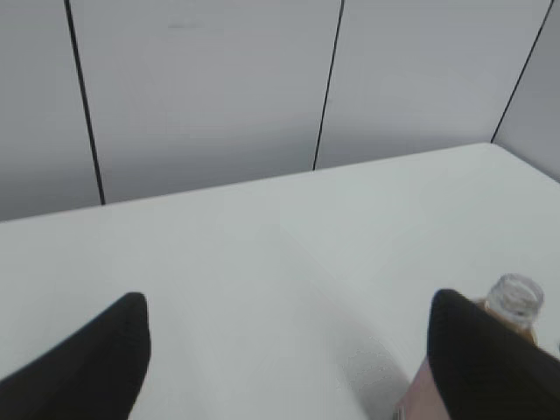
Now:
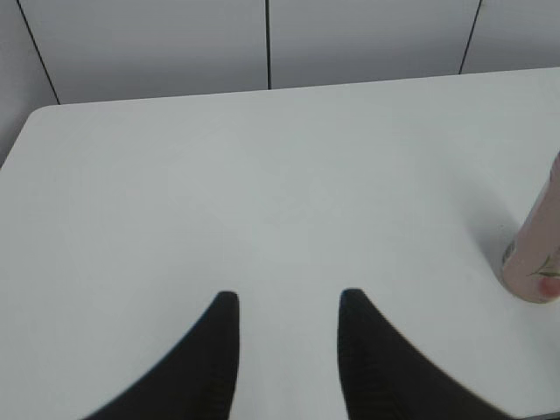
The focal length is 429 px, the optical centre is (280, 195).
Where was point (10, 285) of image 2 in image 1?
out of view
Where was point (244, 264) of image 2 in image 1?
out of view
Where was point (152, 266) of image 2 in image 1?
out of view
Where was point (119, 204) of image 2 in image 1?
out of view
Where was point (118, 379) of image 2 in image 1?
out of view
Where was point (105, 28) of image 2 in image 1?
out of view
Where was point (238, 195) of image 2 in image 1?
hidden
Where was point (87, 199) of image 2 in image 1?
out of view
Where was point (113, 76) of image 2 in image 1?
out of view
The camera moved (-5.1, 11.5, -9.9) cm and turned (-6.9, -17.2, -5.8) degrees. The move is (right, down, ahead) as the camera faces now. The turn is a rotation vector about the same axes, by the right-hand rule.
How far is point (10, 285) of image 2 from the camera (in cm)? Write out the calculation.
In image 1: out of view, so can't triangulate
Depth by eye ≈ 44.4 cm
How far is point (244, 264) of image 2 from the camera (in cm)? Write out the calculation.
In image 1: out of view, so can't triangulate
Depth by eye ≈ 45.8 cm
